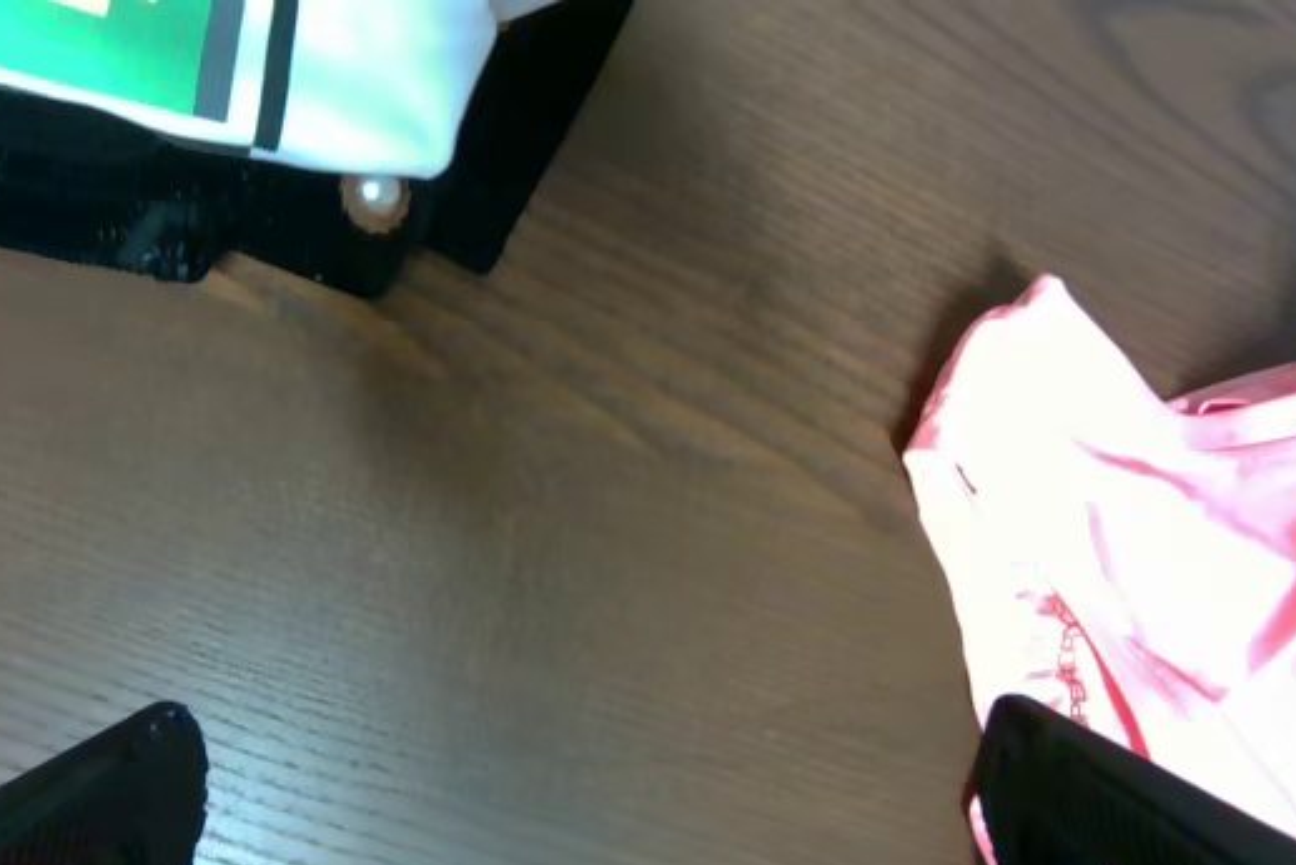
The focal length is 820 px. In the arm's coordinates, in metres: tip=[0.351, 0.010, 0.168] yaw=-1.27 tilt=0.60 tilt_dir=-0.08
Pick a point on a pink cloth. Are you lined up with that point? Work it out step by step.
Pink cloth: pixel (1151, 525)
Where the gripper would land if it went straight down: (437, 607)
Error right in the picture: about 0.278 m
Error up in the picture: about 0.030 m
Picture right, in the arm's axes = (cos(yaw), sin(yaw)) = (cos(-1.27), sin(-1.27)) = (0.296, -0.955)
Picture up, in the arm's axes = (-sin(yaw), cos(yaw)) = (0.955, 0.296)
Move = error right * picture right + error up * picture up = 0.278 * (0.296, -0.955) + 0.030 * (0.955, 0.296) = (0.111, -0.257) m
Goal = tip + move = (0.351, 0.010) + (0.111, -0.257) = (0.462, -0.247) m
Length of the move = sqrt(0.111^2 + (-0.257)^2) = 0.280 m
Lined up (within 0.02 m)? 0.280 >= 0.02, so no
